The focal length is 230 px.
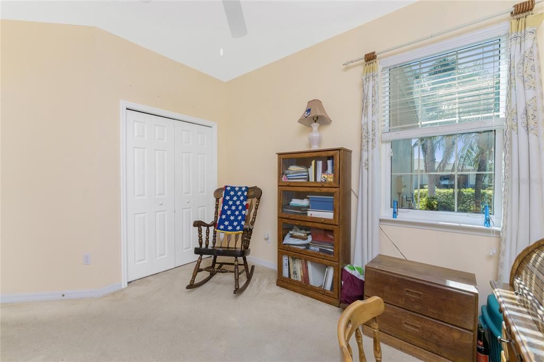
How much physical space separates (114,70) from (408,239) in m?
3.48

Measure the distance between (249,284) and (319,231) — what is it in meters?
1.03

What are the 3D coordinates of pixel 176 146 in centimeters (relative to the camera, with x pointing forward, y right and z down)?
(313, -131, -48)

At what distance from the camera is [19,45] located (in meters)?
2.26

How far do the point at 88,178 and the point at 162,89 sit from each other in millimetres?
1361

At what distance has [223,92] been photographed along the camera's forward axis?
3.69 m

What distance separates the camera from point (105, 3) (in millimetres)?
2045

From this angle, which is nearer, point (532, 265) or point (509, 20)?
point (532, 265)

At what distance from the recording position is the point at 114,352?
1618 mm

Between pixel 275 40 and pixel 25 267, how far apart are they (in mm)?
3532

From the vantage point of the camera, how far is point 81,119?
2377 mm

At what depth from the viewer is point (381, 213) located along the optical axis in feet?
7.53

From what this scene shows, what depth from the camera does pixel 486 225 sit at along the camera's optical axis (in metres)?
1.77

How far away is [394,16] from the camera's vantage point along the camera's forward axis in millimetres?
2158

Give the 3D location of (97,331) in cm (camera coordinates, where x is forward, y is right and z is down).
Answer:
(183, -140, 121)

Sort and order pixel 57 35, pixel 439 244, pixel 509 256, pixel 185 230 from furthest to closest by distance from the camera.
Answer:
1. pixel 185 230
2. pixel 57 35
3. pixel 439 244
4. pixel 509 256

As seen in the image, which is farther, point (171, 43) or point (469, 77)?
point (171, 43)

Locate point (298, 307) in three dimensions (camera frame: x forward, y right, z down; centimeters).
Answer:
(220, 26, 121)

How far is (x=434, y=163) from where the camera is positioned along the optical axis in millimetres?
2066

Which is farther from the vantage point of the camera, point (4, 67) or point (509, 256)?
point (4, 67)

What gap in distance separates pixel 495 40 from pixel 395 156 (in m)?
1.11

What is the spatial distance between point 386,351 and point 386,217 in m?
1.09

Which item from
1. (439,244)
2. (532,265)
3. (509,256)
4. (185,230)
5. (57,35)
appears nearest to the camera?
(532,265)
